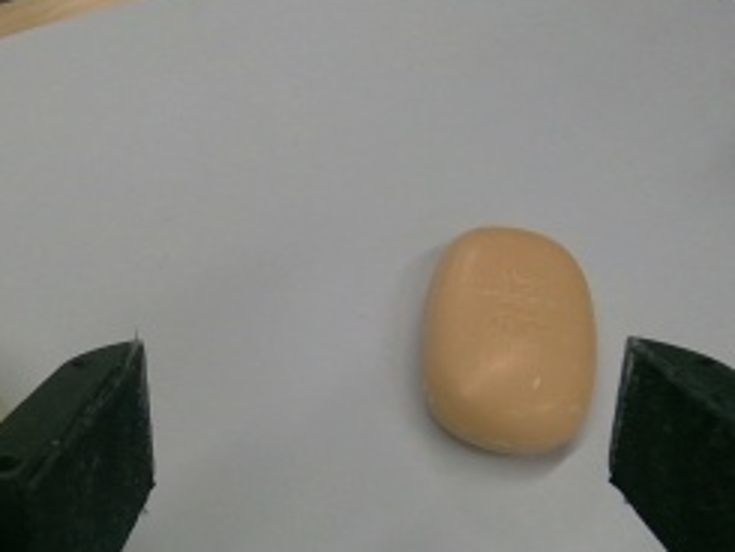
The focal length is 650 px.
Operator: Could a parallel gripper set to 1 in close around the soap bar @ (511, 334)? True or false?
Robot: false
